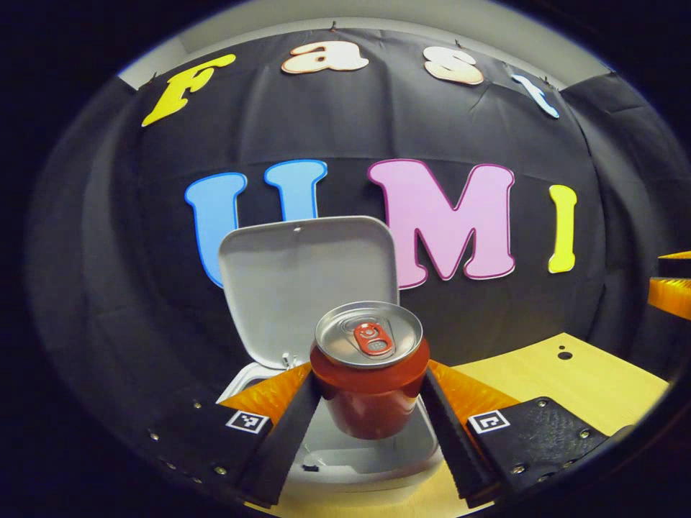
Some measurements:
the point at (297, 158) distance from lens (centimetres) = 45.5
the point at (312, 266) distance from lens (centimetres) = 23.9
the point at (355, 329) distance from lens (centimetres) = 11.2
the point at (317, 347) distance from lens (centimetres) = 11.4
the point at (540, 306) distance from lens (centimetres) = 48.3
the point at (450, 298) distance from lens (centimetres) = 49.4
